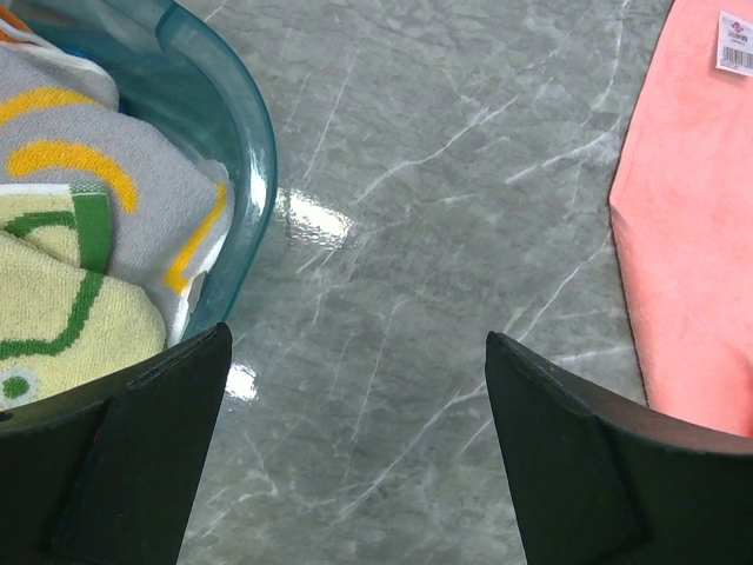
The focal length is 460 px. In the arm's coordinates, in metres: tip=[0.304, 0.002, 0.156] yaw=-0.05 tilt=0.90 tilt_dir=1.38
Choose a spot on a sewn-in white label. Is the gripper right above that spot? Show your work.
Sewn-in white label: pixel (735, 32)
Going straight down, the gripper lands at: (327, 315)
Error right in the image ≈ 0.286 m
Error up in the image ≈ 0.204 m
Image right, in the arm's axes = (cos(yaw), sin(yaw)) = (cos(-0.05), sin(-0.05)) = (0.999, -0.050)
Image up, in the arm's axes = (-sin(yaw), cos(yaw)) = (0.050, 0.999)
Move = error right × image right + error up × image up = 0.286 × (0.999, -0.050) + 0.204 × (0.050, 0.999) = (0.296, 0.189) m
Goal = tip + move = (0.304, 0.002) + (0.296, 0.189) = (0.600, 0.191) m
Length of the move = √(0.296² + 0.189²) = 0.351 m
Lined up (within 0.02 m)? 0.351 ≥ 0.02, so no
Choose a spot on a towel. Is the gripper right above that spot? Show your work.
Towel: pixel (680, 200)
Going straight down, the gripper lands at: (327, 315)
Error right in the image ≈ 0.249 m
Error up in the image ≈ 0.083 m
Image right, in the arm's axes = (cos(yaw), sin(yaw)) = (cos(-0.05), sin(-0.05)) = (0.999, -0.050)
Image up, in the arm's axes = (-sin(yaw), cos(yaw)) = (0.050, 0.999)
Move = error right × image right + error up × image up = 0.249 × (0.999, -0.050) + 0.083 × (0.050, 0.999) = (0.253, 0.070) m
Goal = tip + move = (0.304, 0.002) + (0.253, 0.070) = (0.557, 0.072) m
Length of the move = √(0.253² + 0.070²) = 0.263 m
Lined up (within 0.02 m)? 0.263 ≥ 0.02, so no
